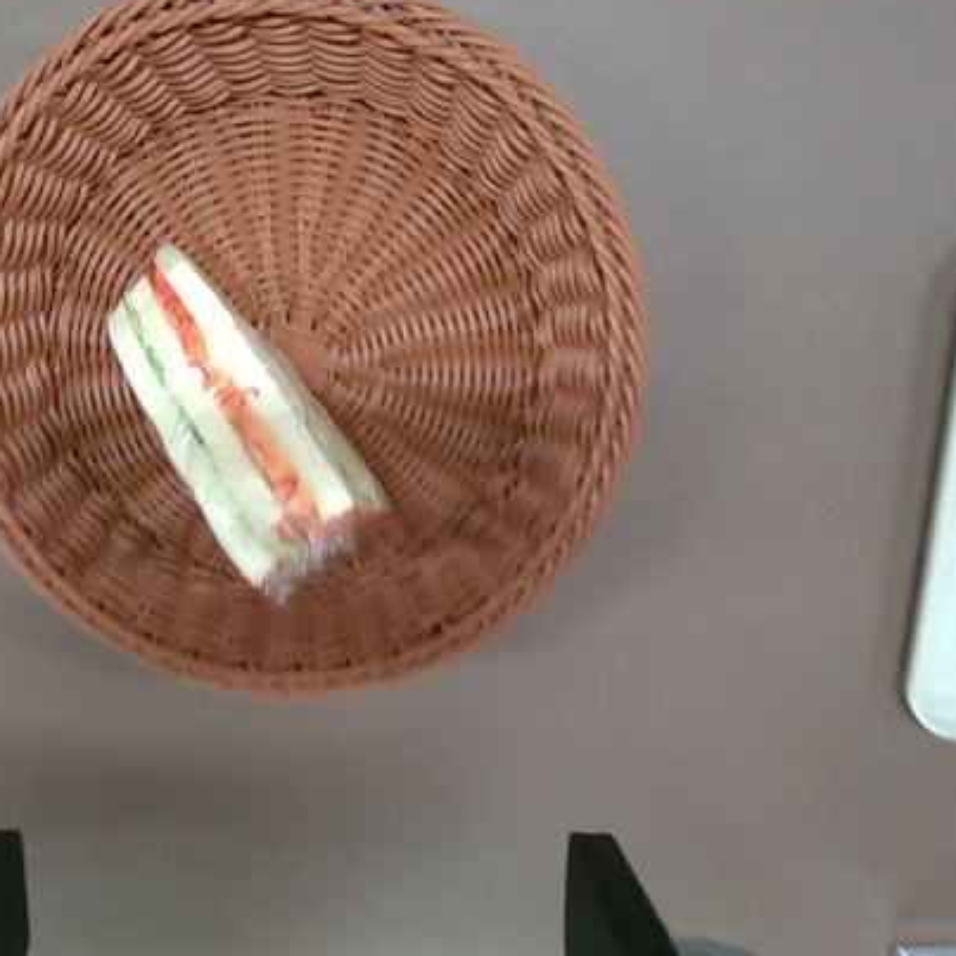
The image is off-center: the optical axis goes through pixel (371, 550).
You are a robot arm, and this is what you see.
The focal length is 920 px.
Determine where the sandwich lies with respect to the gripper's fingertips, reporting x, y, z in cm with camera axes x forward, y left, z up. (17.7, 3.4, 10.1)
